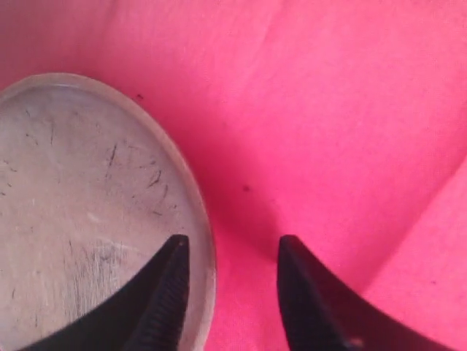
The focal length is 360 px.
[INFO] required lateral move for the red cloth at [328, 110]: right
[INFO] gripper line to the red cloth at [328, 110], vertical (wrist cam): up by 4.7 cm
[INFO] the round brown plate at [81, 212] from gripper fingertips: 8.0 cm
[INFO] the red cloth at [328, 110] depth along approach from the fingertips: 1.8 cm
